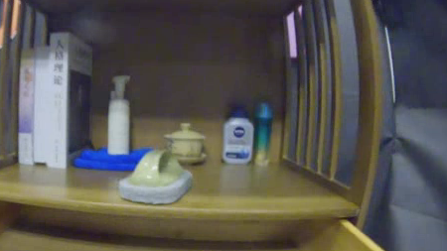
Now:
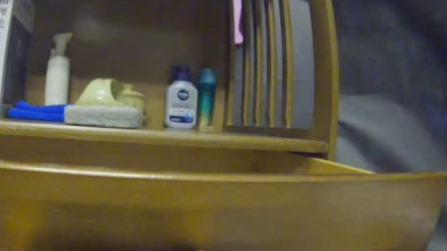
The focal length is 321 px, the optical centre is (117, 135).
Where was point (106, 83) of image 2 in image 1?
[156, 157]
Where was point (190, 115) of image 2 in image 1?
[246, 151]
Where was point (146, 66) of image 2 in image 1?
[204, 101]
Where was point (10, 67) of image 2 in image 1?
[73, 118]
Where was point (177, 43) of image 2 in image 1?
[234, 73]
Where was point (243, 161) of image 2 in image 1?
[282, 219]
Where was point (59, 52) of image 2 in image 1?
[118, 94]
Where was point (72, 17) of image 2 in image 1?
[129, 54]
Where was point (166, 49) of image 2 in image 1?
[223, 80]
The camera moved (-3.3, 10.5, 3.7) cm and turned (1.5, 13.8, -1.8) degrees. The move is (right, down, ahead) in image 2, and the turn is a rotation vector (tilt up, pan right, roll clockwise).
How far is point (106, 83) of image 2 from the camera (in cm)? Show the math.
Match in image 1: (156, 157)
Lens distortion: too large to triangulate
Depth by eye ≈ 34.6 cm
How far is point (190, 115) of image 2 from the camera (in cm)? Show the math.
Match in image 1: (246, 151)
Lens distortion: too large to triangulate
Depth by eye ≈ 61.7 cm
